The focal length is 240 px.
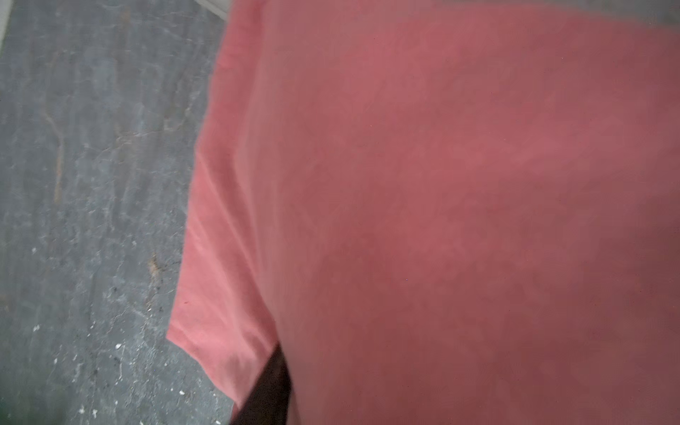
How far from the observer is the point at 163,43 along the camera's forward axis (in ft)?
0.855

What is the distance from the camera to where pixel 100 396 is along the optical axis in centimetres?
32.7

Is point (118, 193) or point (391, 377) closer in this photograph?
point (391, 377)

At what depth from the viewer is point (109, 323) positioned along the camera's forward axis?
313 mm

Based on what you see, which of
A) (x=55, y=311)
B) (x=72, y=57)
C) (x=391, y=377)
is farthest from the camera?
(x=55, y=311)

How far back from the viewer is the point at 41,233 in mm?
326

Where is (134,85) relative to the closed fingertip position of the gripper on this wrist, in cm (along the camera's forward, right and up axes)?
(17.9, -21.7, 18.8)

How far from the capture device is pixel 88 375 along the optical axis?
329 mm

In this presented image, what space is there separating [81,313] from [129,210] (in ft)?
0.533

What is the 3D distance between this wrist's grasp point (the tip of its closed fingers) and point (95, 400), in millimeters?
440

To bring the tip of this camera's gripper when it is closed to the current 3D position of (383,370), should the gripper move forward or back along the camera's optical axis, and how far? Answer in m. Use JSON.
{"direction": "back", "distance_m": 0.021}

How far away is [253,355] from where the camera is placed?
0.417 feet

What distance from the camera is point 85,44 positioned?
0.930ft

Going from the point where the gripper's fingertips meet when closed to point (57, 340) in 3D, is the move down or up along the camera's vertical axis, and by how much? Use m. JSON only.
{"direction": "down", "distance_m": 0.118}

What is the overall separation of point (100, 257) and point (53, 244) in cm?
8.2

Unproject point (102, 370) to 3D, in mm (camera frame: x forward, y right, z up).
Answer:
(322, -301, -200)

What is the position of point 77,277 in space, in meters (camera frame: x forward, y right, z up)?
(0.318, -0.330, -0.080)

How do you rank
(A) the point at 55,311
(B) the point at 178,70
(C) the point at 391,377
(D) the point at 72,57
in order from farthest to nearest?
(A) the point at 55,311, (D) the point at 72,57, (B) the point at 178,70, (C) the point at 391,377

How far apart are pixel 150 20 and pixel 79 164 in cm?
18.9

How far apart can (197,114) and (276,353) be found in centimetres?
25.8

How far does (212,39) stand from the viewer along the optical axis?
0.248 m

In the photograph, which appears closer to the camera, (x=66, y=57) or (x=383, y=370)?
(x=383, y=370)

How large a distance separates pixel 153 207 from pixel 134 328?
0.153m

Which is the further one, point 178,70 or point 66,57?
point 66,57

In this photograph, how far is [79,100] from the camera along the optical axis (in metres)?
0.292

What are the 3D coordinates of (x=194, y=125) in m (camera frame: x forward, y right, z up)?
(0.261, -0.142, 0.090)

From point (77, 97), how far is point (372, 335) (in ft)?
1.384
